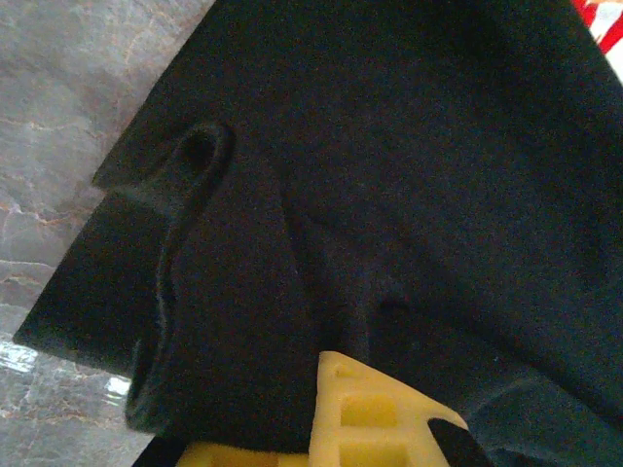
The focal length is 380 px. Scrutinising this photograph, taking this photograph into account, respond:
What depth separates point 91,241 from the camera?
0.357ft

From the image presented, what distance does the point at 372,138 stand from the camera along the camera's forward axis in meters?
0.138

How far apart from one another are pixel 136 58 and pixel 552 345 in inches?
9.29

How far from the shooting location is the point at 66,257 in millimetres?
107

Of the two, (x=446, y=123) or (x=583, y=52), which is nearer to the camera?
(x=583, y=52)

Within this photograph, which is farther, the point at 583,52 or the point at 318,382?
the point at 583,52

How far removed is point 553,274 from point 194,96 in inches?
7.30

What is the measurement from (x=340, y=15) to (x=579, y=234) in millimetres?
152

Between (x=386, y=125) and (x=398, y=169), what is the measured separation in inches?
0.67

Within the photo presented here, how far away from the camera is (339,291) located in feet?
0.458

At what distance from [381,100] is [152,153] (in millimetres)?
79

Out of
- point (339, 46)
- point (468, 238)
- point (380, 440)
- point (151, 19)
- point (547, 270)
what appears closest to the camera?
point (380, 440)

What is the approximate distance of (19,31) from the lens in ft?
0.297

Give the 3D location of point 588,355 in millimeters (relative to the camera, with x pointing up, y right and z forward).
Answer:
(-70, 164, 220)

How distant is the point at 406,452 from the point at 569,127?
0.467 feet

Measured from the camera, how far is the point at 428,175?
14.9cm

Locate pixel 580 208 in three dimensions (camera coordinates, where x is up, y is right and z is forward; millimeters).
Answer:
(12, 125, 173)

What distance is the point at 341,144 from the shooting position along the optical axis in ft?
0.445

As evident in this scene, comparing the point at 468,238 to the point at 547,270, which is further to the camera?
the point at 547,270

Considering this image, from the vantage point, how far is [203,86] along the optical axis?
112mm

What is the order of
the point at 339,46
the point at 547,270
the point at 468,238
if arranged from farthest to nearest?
the point at 547,270 > the point at 468,238 > the point at 339,46

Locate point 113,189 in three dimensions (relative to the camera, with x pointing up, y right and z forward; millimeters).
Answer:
(13, -54, 107)

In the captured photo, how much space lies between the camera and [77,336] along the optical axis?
0.372ft
